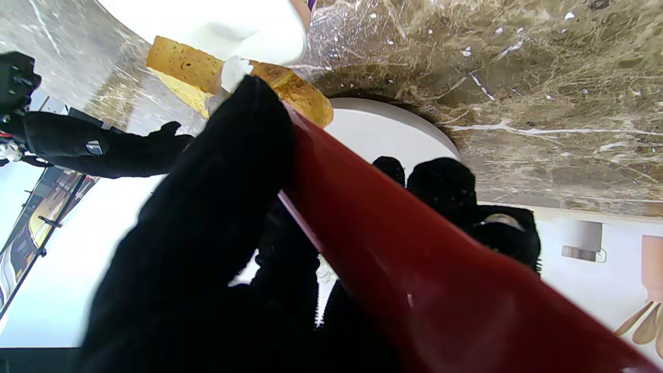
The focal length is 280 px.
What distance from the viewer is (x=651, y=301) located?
41.2 centimetres

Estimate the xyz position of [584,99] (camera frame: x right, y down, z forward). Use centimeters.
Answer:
(20.9, -7.7, 23.4)

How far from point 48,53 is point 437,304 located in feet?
2.235

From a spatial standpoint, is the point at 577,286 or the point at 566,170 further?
the point at 577,286

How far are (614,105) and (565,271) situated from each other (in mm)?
378

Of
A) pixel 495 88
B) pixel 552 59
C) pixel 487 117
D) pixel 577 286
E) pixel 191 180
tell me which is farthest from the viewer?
pixel 577 286

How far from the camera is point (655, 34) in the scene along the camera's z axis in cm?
17.0

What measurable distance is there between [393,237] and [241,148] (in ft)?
0.145

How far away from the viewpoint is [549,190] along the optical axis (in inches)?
15.84

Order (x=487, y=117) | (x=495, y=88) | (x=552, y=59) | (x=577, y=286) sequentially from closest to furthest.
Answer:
(x=552, y=59), (x=495, y=88), (x=487, y=117), (x=577, y=286)

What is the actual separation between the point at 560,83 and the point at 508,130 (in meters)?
0.080

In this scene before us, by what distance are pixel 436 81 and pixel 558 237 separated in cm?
44.6

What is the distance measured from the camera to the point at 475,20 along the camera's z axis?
0.198 m

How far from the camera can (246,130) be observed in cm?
7.3

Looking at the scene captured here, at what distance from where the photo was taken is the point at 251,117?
0.074 meters

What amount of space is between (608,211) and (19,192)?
339.5 cm

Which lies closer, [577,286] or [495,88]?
[495,88]

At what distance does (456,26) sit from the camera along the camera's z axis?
0.677 ft

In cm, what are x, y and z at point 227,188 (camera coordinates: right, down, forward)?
(-2.5, -0.1, 6.5)

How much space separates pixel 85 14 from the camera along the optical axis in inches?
12.99

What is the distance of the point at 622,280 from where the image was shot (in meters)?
0.442

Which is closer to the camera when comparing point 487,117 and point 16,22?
point 487,117

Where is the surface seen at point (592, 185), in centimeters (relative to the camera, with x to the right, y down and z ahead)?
(32.8, -0.7, 35.6)
